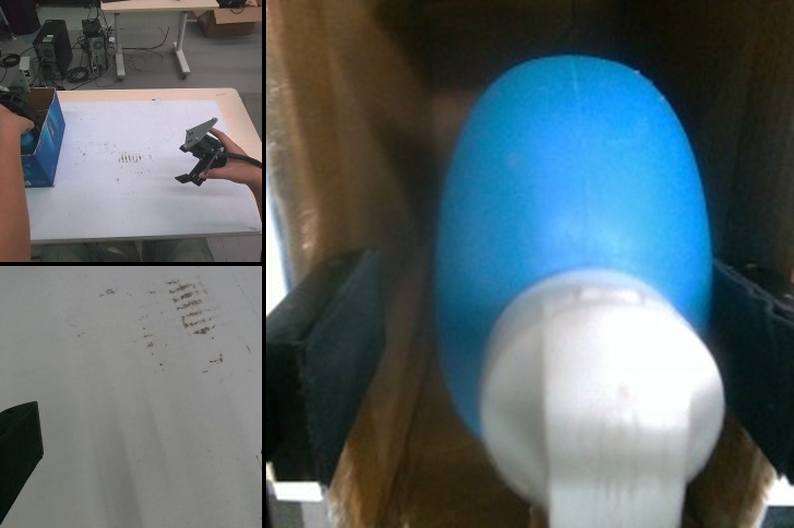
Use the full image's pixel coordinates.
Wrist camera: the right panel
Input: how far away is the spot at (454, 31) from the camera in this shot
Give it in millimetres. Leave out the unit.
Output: 228
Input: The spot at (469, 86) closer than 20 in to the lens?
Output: Yes.
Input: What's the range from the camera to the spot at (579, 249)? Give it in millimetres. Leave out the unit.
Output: 71
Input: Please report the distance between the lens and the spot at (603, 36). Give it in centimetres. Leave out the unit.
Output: 22.9
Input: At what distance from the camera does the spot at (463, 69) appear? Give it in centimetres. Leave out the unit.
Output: 23.4
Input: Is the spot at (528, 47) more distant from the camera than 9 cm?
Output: Yes.
